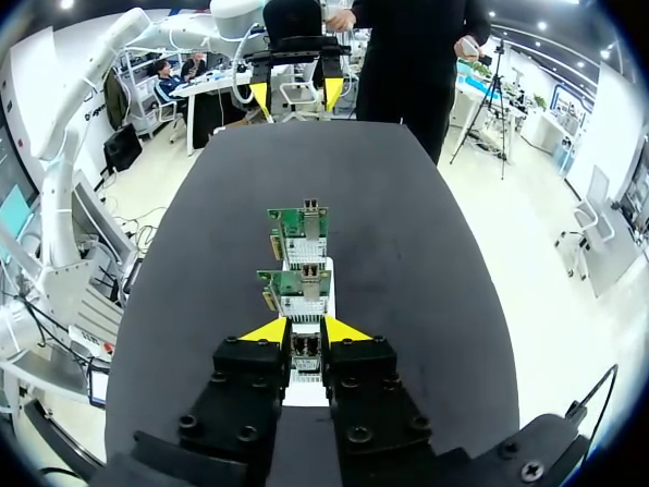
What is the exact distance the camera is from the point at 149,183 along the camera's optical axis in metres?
1.856

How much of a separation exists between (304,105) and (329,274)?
278.1 centimetres

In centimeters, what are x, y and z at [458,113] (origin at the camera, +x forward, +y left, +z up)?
(235.3, -184.1, 171.8)

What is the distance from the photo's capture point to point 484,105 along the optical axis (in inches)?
61.75

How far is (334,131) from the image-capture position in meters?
0.643

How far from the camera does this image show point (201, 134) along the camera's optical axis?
2.063 metres

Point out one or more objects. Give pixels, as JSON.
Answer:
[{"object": "module", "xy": [305, 351]}]

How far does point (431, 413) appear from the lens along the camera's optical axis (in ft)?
0.721

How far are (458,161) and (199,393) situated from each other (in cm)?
259.5

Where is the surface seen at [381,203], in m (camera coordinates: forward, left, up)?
(0.451, -0.116, 0.081)

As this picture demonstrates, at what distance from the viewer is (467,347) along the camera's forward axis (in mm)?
271

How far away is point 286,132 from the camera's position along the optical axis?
2.126 feet

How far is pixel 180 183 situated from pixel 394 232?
210.2 cm

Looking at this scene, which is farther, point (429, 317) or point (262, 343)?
point (429, 317)

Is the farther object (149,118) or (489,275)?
(149,118)

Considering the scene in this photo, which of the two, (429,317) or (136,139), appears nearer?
(429,317)

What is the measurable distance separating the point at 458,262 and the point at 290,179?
1.283ft

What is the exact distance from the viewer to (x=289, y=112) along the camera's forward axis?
2334 mm
